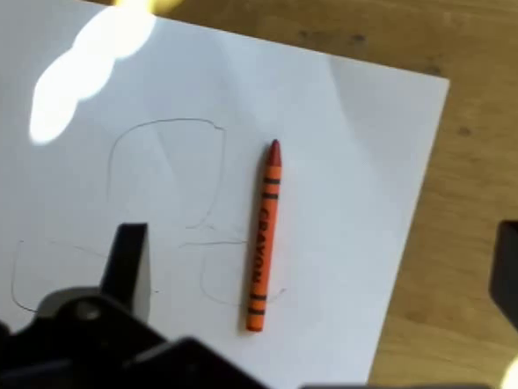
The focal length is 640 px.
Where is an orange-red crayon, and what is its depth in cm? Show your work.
Position in the image: (272, 174)
Edges: (252, 331), (276, 140)
Size in pixels = √((276 - 252)² + (331 - 140)²) = 193 px
True size ≈ 8.6 cm
Depth = focal length × true size / size in pixels = 640 × 8.6 / 193 = 28.5 cm
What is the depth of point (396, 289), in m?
0.281
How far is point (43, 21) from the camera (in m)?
0.314
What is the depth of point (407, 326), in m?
0.281
